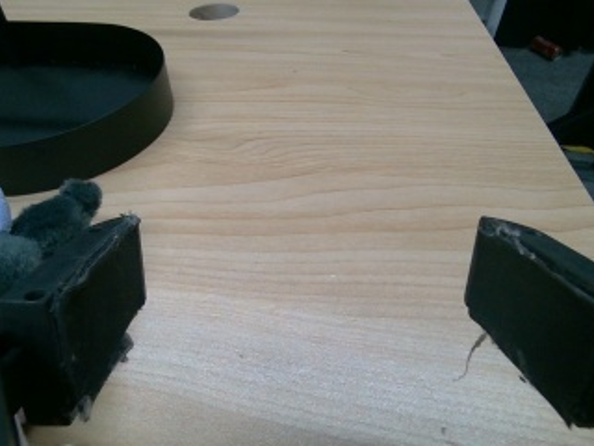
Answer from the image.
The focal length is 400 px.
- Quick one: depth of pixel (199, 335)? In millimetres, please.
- About 147 millimetres from the camera.
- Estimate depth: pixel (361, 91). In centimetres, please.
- Maybe 27.5 centimetres.
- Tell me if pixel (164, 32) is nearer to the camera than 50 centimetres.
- Yes
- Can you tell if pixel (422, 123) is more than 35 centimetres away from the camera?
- No
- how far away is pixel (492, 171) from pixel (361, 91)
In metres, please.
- About 0.104 metres apart.
